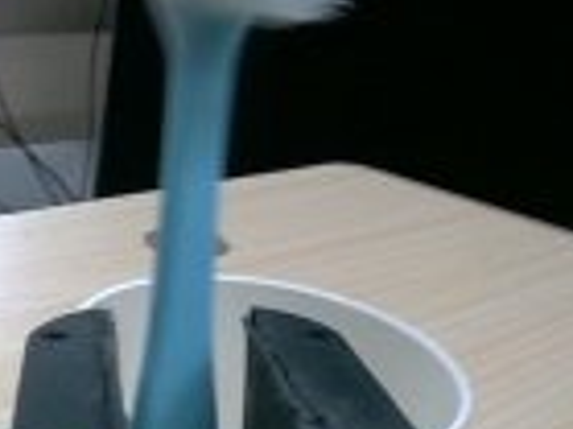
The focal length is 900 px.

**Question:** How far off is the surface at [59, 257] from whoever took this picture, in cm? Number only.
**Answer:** 45.3

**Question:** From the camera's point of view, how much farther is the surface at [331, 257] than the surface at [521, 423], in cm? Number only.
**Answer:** 15.2

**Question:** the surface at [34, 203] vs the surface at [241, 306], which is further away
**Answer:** surface at [34, 203]

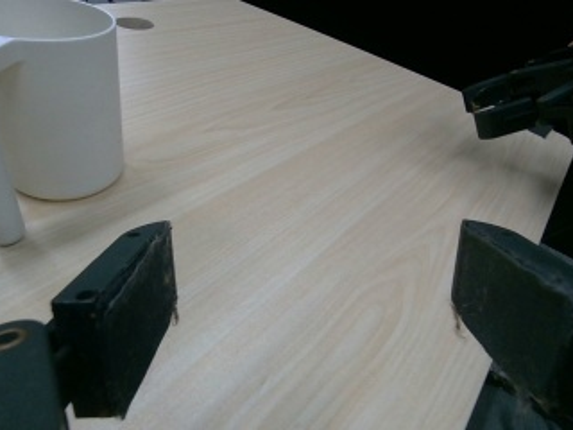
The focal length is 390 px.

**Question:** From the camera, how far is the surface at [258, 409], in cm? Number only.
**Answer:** 16.5

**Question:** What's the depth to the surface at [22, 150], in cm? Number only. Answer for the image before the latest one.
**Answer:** 170.4

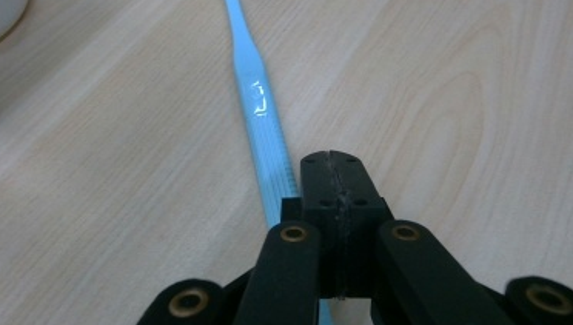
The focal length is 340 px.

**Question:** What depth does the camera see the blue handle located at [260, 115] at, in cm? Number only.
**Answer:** 12.5

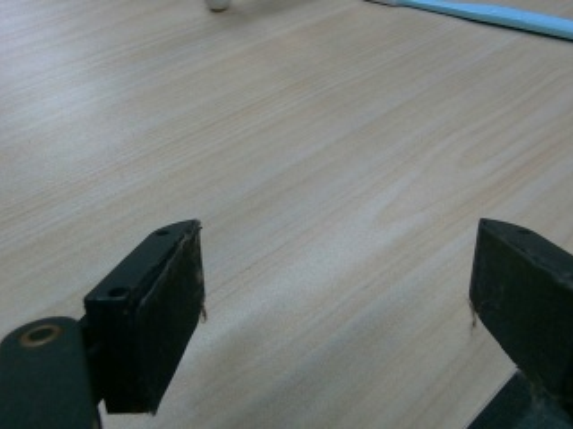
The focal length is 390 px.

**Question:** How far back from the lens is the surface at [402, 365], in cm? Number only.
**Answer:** 12.1

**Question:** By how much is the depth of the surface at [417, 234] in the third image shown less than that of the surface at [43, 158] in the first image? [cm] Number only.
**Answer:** 165.7

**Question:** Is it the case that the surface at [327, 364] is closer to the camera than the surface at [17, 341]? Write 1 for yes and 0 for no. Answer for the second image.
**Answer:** 0

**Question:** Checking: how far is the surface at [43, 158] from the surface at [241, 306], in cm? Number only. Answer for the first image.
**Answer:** 160.1

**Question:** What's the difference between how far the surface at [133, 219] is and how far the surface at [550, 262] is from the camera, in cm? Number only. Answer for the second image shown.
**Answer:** 15.9

